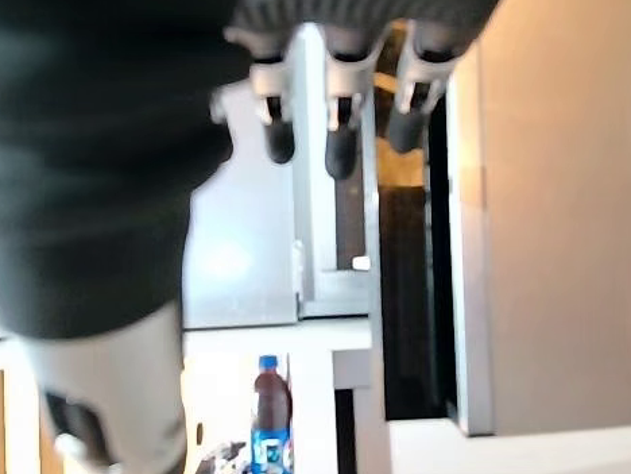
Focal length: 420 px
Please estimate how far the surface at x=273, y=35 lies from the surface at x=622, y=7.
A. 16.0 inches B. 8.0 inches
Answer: B
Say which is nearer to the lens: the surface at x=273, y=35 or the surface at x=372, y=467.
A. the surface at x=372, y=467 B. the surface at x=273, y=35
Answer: B
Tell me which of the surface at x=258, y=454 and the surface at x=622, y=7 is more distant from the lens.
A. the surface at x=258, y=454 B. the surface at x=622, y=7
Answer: A
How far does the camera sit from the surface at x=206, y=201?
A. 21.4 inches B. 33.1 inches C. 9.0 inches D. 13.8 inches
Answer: A
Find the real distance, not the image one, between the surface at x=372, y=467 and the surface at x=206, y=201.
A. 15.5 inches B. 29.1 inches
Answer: A
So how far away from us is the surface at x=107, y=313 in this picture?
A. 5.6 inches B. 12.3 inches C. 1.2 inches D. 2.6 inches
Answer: D
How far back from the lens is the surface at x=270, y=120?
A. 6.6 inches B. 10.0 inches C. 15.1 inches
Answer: A
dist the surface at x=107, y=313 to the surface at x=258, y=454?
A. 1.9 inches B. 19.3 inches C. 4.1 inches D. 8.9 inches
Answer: B
